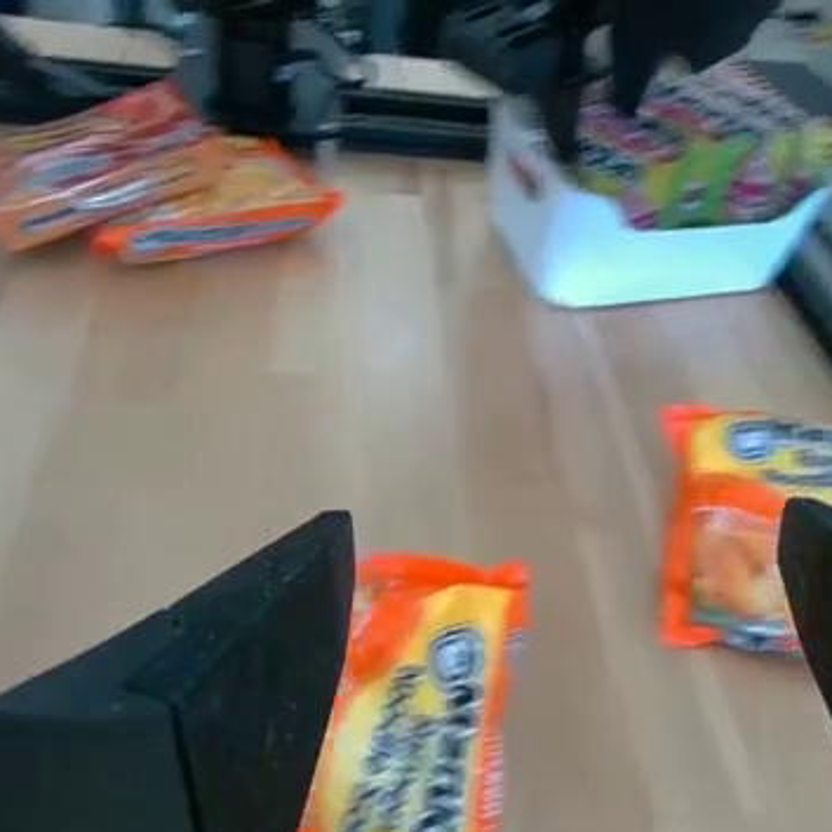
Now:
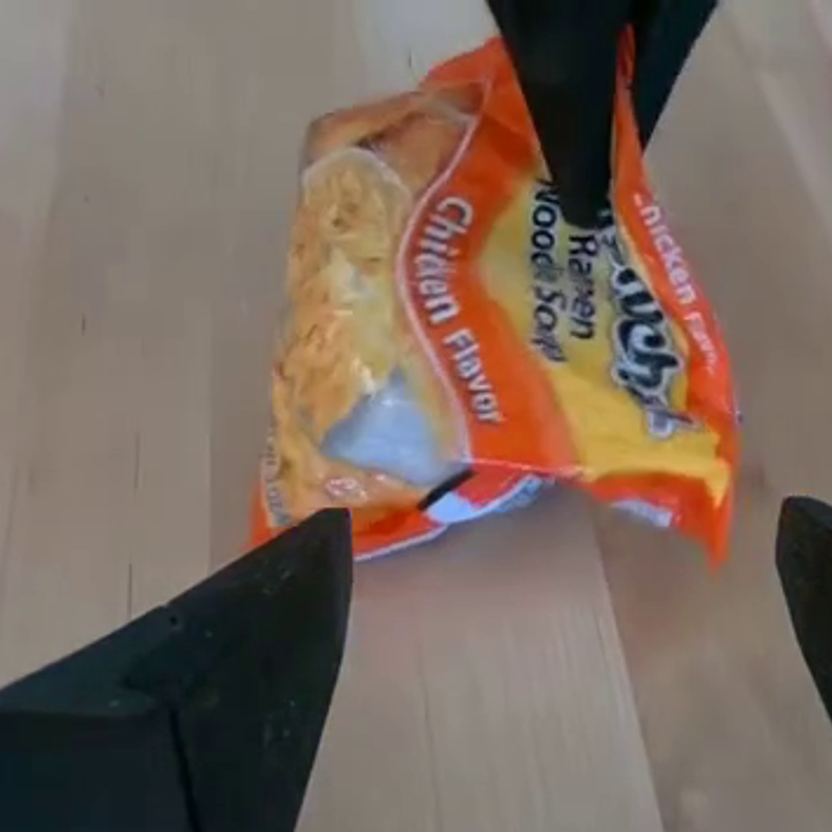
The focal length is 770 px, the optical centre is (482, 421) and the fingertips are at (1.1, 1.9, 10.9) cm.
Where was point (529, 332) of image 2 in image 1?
[338, 831]
